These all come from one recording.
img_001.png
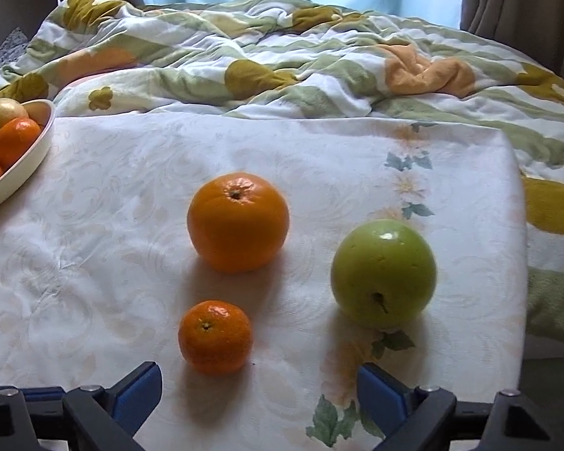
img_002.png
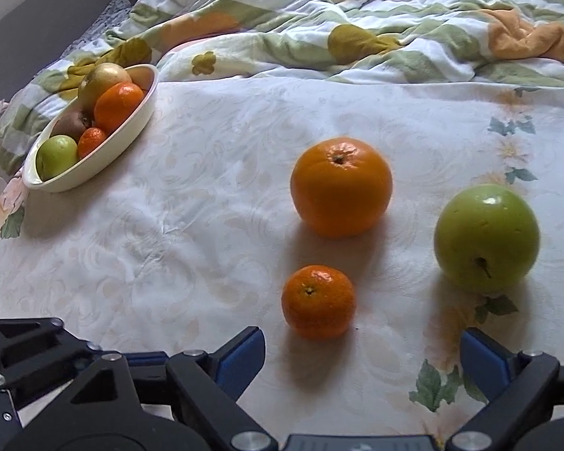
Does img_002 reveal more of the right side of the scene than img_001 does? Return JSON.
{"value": "no"}
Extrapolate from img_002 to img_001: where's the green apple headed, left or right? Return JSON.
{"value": "left"}
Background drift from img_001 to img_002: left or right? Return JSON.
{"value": "right"}
